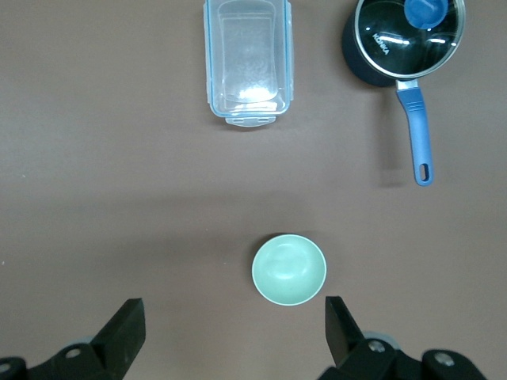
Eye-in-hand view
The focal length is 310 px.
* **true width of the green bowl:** 0.143 m
